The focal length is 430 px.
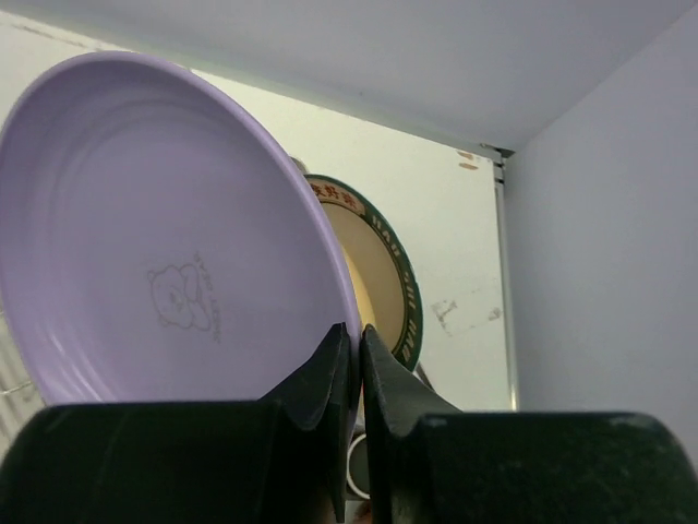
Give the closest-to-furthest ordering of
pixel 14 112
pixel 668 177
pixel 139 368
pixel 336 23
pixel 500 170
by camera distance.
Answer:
pixel 14 112
pixel 139 368
pixel 668 177
pixel 336 23
pixel 500 170

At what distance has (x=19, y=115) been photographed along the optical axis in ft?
0.560

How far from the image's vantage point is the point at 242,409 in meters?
0.034

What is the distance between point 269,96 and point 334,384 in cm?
52.5

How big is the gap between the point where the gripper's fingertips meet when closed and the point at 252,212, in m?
0.055

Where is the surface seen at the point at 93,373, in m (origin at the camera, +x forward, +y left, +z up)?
(0.218, 0.136, -0.054)

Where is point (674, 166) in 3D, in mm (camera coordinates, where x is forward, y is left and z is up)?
(437, -327, 105)

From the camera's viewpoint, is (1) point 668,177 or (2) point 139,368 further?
(1) point 668,177

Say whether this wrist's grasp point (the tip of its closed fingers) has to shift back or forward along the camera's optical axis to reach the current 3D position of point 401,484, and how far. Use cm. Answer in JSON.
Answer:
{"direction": "back", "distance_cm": 10.4}

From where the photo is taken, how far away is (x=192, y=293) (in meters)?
0.186

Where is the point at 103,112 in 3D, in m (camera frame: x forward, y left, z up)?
(0.170, 0.102, 0.062)

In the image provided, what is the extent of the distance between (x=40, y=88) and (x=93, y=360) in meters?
0.129

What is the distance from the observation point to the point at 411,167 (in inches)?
23.03

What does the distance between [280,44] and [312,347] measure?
1.575 feet

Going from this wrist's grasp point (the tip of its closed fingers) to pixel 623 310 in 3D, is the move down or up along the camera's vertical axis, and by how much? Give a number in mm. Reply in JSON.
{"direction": "down", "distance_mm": 27}

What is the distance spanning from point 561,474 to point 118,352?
9.06 inches

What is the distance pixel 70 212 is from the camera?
199mm

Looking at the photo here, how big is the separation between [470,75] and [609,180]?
21.5cm

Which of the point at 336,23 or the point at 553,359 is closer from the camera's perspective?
the point at 336,23

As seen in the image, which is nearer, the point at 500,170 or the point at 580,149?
the point at 580,149

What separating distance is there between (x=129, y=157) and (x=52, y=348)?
0.112 meters

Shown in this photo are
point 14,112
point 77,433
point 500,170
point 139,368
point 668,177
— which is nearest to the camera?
point 77,433

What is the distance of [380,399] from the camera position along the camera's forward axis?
0.079 meters

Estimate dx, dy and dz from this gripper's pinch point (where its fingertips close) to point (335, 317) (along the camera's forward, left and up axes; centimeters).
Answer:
(0.1, 0.6, 0.1)

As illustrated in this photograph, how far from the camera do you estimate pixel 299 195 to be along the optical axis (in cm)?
12.7

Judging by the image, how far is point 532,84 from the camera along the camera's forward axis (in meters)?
0.557

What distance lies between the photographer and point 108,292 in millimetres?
208
